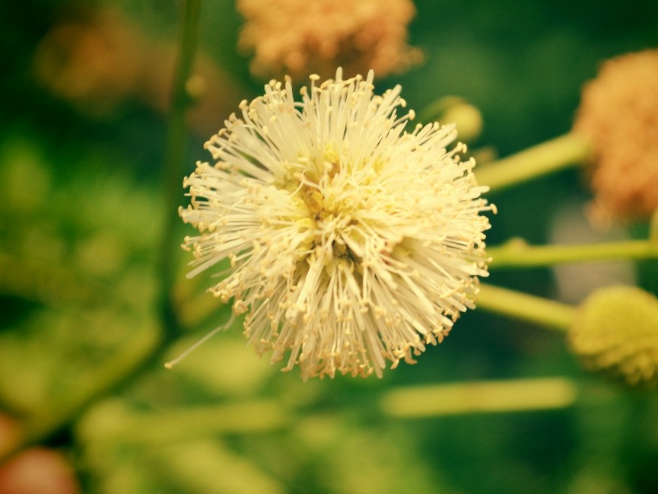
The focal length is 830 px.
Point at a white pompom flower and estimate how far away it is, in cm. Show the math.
Position in the image: (338, 226)
Edge pixels: (226, 122), (448, 330)
Span in pixels = √((448 - 226)² + (330 - 122)²) = 304 px
True span ≈ 1.7 cm
Depth = focal length × true span / span in pixels = 830 × 1.7 / 304 = 4.6 cm
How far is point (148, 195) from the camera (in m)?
0.078
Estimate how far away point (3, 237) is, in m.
0.073
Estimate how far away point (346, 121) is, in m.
0.049
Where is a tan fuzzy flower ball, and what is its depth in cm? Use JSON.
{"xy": [657, 132], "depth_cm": 5.9}
